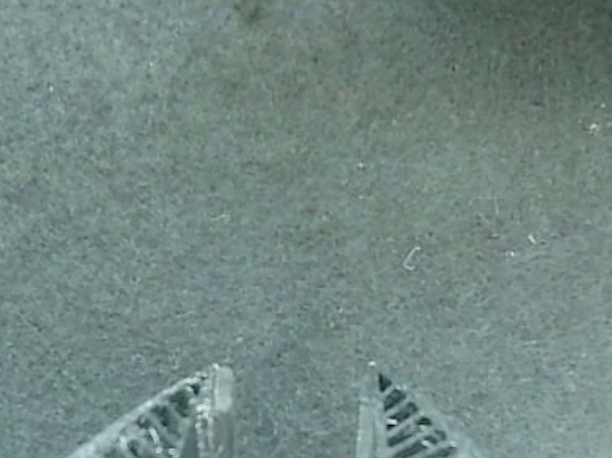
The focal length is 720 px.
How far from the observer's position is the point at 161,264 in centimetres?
14.8

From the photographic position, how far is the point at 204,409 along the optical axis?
0.13 m

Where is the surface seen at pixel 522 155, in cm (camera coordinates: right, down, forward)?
(4.2, -1.4, 14.8)

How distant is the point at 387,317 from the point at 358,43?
57 mm

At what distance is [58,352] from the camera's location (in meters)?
0.15

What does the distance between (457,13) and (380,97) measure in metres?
0.02

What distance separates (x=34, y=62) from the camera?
15.7 centimetres

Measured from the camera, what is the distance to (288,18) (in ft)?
0.51

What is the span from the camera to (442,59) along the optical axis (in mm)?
152

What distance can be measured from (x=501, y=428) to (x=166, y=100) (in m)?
0.10

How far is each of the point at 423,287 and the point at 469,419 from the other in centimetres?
2.7

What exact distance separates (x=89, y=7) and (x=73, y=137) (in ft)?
0.10

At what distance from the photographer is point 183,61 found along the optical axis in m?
0.15

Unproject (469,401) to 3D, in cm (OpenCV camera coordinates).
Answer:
(3.1, 3.3, 14.0)

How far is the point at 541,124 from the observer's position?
14.9 cm

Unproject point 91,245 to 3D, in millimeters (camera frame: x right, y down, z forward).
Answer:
(-45, 3, 149)

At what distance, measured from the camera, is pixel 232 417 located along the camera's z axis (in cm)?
13.8

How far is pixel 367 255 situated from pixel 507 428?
0.04 m
